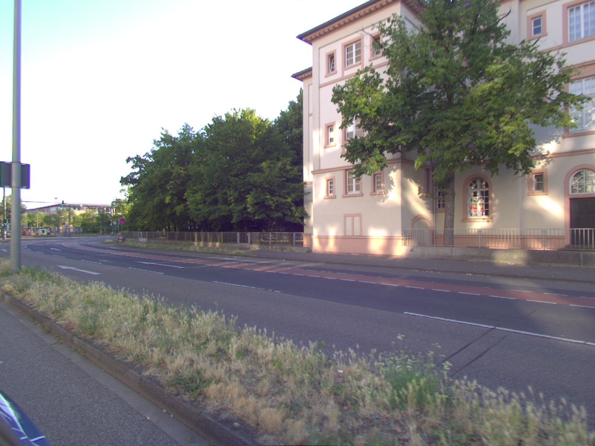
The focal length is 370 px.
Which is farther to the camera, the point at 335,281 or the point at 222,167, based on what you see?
the point at 222,167

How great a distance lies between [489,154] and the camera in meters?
15.7

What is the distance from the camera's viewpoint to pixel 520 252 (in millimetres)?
14568

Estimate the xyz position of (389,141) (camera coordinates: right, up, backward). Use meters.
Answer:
(3.94, 3.38, -15.85)

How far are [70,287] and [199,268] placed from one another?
6.77 metres

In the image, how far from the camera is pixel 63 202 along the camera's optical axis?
198 feet

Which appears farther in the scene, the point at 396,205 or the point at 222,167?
the point at 222,167

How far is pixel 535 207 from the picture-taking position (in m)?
17.8

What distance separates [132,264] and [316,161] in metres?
11.3

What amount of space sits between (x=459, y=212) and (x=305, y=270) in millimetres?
10168

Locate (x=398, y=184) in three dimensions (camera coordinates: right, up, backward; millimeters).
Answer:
(4970, 1854, -18274)

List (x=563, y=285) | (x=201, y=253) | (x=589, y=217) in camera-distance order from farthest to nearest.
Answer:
(x=201, y=253), (x=589, y=217), (x=563, y=285)

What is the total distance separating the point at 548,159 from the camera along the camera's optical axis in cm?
1744

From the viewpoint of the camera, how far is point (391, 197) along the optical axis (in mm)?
18513

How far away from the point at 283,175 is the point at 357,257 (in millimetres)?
10035

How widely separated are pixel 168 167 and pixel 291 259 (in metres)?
16.2

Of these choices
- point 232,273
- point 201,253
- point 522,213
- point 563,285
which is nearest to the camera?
point 563,285

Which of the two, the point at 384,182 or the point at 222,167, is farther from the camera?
the point at 222,167

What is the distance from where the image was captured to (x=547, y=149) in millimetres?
17516

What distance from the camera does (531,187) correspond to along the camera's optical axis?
1789 centimetres

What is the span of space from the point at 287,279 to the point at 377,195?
9459mm

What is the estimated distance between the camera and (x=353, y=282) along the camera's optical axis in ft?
35.0

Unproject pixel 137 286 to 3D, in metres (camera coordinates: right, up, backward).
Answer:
(-4.25, -1.64, -9.93)
